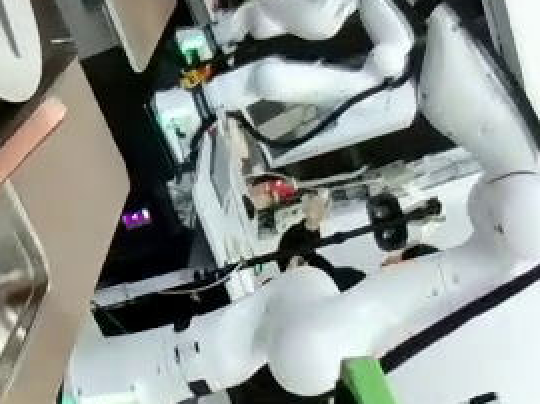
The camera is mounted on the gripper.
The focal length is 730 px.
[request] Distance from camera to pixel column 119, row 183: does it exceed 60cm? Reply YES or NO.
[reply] YES
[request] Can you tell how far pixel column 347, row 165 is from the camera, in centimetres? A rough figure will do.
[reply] 484cm
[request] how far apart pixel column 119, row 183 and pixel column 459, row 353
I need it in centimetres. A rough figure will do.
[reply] 283cm
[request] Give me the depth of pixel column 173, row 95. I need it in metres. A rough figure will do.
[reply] 2.02m
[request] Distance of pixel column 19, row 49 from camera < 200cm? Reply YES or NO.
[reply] YES
